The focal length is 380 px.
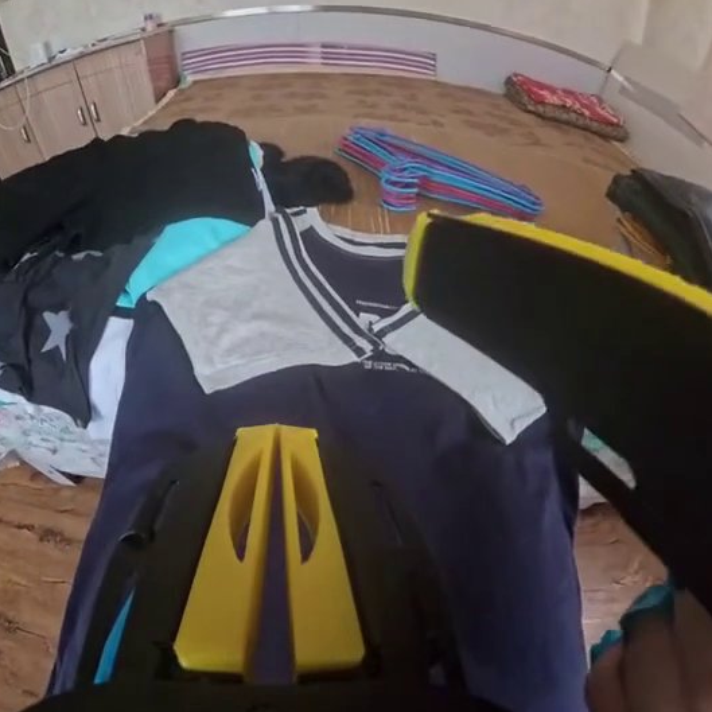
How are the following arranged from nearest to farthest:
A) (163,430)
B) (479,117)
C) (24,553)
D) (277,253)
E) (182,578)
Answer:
1. (182,578)
2. (163,430)
3. (277,253)
4. (24,553)
5. (479,117)

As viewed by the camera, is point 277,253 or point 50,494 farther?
point 50,494

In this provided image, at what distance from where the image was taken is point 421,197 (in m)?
0.835

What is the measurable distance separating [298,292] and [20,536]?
3.675 feet

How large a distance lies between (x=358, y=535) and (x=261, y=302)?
0.461m

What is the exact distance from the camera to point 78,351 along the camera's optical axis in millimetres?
396

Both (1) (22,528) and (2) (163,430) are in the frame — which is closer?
(2) (163,430)

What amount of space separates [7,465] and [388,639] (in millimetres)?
1140

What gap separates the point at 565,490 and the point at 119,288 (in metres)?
0.616

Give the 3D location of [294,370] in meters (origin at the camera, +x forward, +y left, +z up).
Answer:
(0.430, 0.070, -0.016)

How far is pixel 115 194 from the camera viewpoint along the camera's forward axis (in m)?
0.584

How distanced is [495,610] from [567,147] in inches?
70.01

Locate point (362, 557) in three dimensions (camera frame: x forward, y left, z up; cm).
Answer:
(7.3, -0.3, -4.2)

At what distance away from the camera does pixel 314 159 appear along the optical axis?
73.5cm

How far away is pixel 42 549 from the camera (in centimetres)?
74.3

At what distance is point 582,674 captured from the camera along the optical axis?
0.776 feet

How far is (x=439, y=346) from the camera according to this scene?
511 millimetres

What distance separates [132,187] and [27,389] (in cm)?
40.9

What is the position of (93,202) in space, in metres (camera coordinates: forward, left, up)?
(0.574, 0.467, 0.311)

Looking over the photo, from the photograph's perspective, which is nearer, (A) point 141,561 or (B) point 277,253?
(A) point 141,561

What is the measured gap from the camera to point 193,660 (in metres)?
0.047

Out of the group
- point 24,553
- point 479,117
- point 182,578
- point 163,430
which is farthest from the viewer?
point 479,117

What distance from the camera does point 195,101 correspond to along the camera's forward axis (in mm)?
1465
